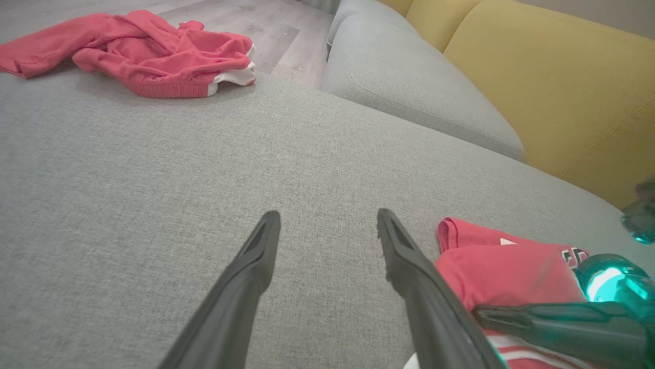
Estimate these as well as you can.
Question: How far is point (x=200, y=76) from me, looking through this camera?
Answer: I'd say 0.249 meters.

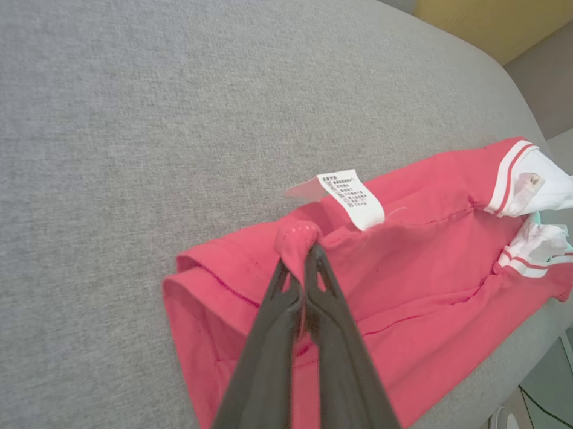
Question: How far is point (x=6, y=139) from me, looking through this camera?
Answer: I'd say 0.130 meters.

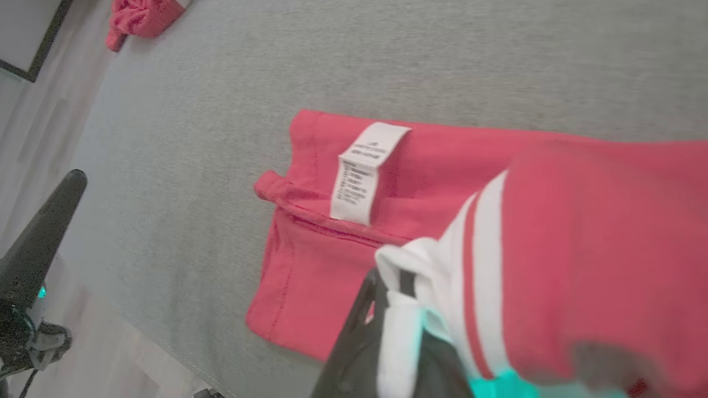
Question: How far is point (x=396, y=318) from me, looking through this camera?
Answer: I'd say 0.074 meters.

